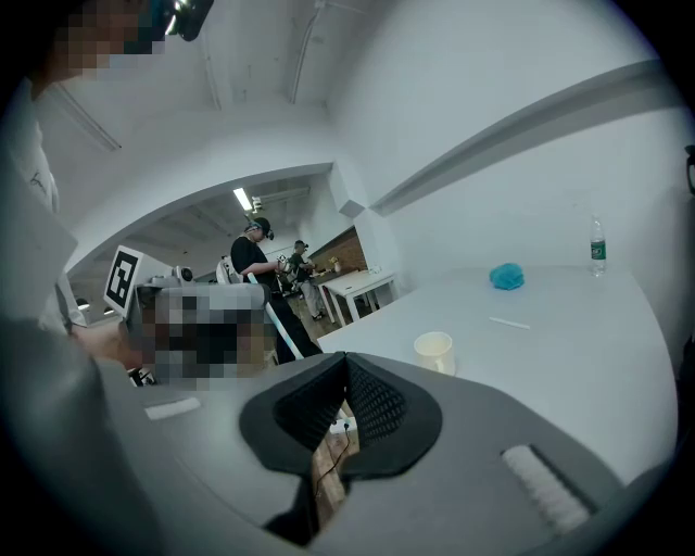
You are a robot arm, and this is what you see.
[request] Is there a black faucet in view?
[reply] no
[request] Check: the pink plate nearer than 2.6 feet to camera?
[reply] can't see any pink plate
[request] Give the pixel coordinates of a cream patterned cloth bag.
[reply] cream patterned cloth bag not visible
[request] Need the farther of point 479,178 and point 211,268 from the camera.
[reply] point 211,268
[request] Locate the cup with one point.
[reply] 433,348
